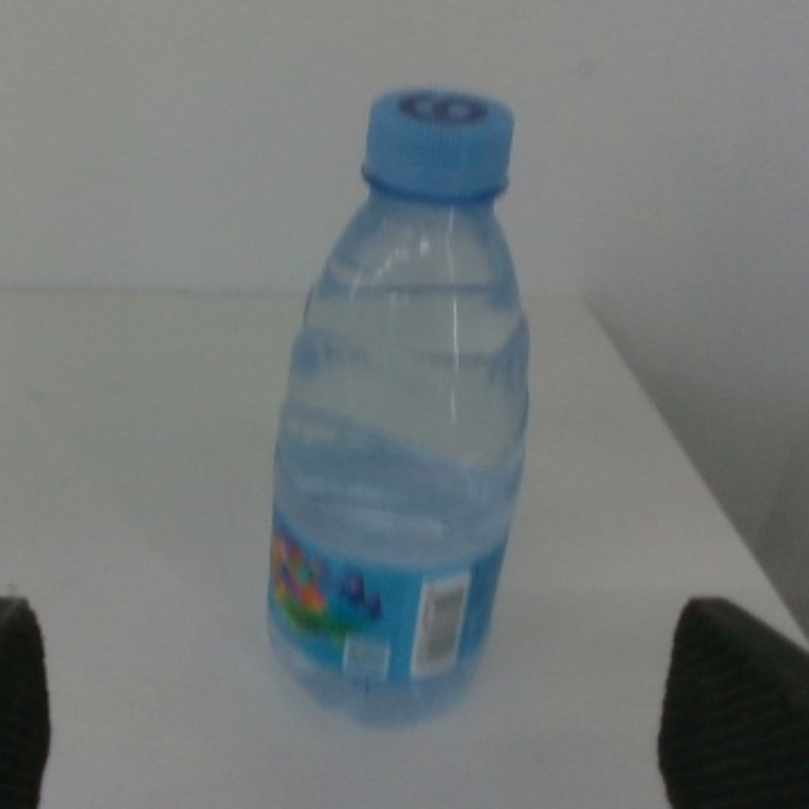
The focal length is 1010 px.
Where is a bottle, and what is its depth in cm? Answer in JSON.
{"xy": [403, 637], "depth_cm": 26.1}
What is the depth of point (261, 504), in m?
0.37
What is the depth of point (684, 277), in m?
0.52
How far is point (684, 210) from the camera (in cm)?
49.8
